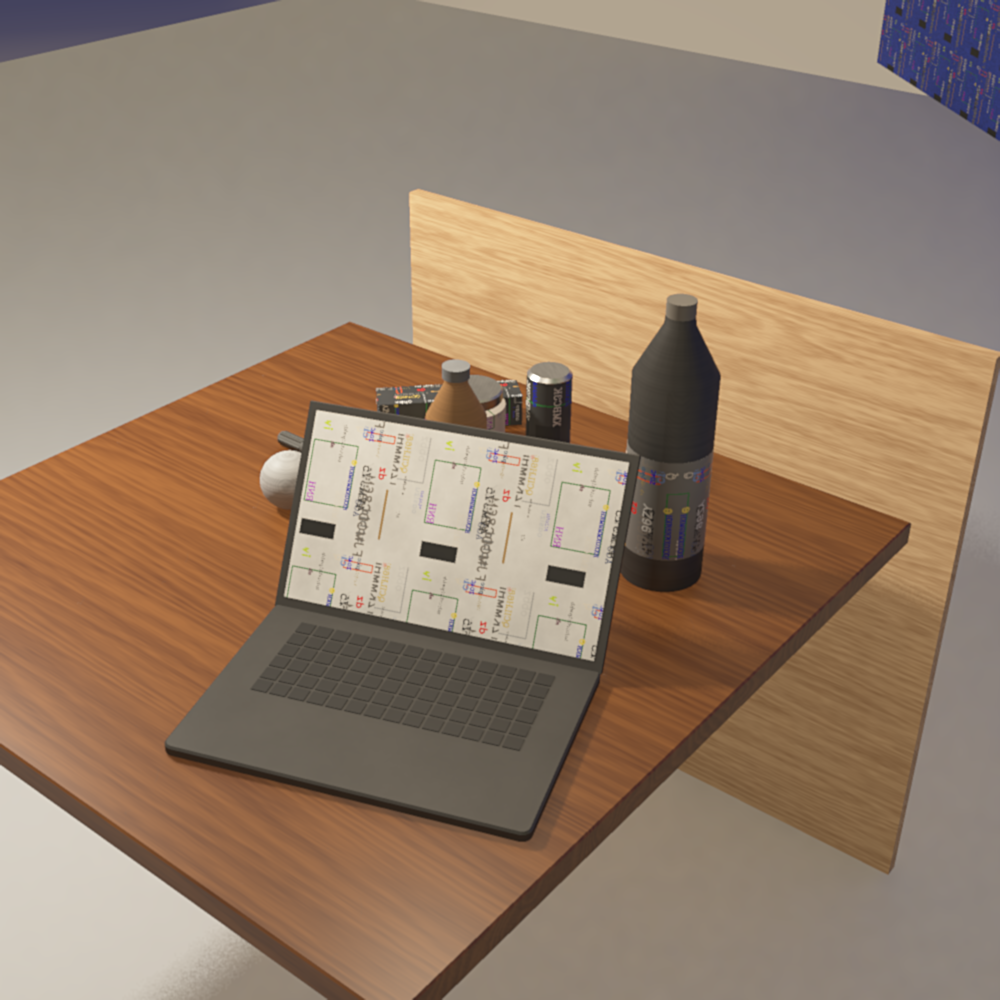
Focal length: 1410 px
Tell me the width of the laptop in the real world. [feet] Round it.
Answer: Approximately 1 ft.
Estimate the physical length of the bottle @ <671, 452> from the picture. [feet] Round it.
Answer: Maybe 1 ft.
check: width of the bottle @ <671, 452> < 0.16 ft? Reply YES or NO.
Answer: NO
